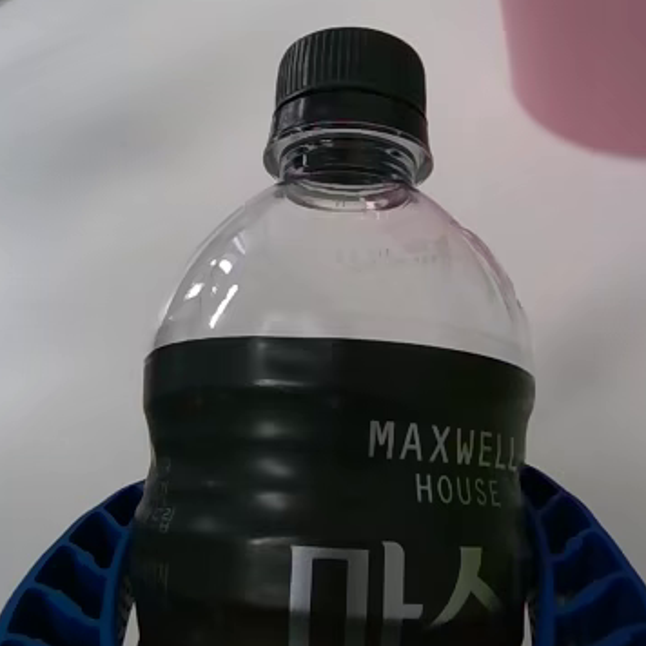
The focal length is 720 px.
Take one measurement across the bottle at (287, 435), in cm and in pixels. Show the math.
Real span ≈ 5.8 cm
Edges: (150, 430), (523, 446)
Apparent span = √((523 − 150)² + (446 − 430)²) = 373 px
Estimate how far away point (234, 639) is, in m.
0.09
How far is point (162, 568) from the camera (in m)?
0.10
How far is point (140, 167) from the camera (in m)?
0.43
